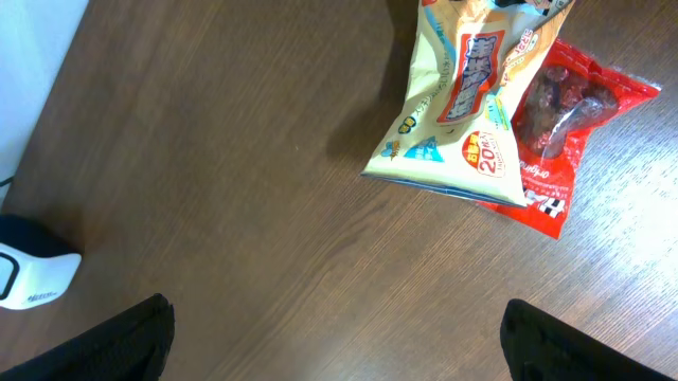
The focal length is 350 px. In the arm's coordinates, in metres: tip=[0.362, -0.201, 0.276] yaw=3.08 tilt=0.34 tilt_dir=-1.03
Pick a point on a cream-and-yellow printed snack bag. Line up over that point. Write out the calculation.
Cream-and-yellow printed snack bag: at (446, 152)
Spot straight below the gripper: (389, 183)
Offset right in the picture ≈ 0.048 m
Offset up in the picture ≈ 0.037 m
Picture right, in the arm's axes = (cos(yaw), sin(yaw)) = (cos(3.08), sin(3.08)) = (-0.998, 0.062)
Picture up, in the arm's axes = (-sin(yaw), cos(yaw)) = (-0.062, -0.998)
Move = offset right · picture right + offset up · picture up = 0.048 · (-0.998, 0.062) + 0.037 · (-0.062, -0.998) = (-0.050, -0.034) m
Goal = tip + move = (0.362, -0.201) + (-0.050, -0.034) = (0.312, -0.235) m
Length of the move = √((-0.050)² + (-0.034)²) = 0.060 m
Lined up before moving (within 0.02 m)? 0.060 ≥ 0.02, so no
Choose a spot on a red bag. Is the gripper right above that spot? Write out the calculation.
Red bag: at (577, 94)
Spot straight below the gripper: (389, 183)
Offset right in the picture ≈ 0.154 m
Offset up in the picture ≈ 0.086 m
Picture right, in the arm's axes = (cos(yaw), sin(yaw)) = (cos(3.08), sin(3.08)) = (-0.998, 0.062)
Picture up, in the arm's axes = (-sin(yaw), cos(yaw)) = (-0.062, -0.998)
Move = offset right · picture right + offset up · picture up = 0.154 · (-0.998, 0.062) + 0.086 · (-0.062, -0.998) = (-0.159, -0.076) m
Goal = tip + move = (0.362, -0.201) + (-0.159, -0.076) = (0.203, -0.277) m
Length of the move = √((-0.159)² + (-0.076)²) = 0.176 m
Lined up (within 0.02 m)? 0.176 ≥ 0.02, so no
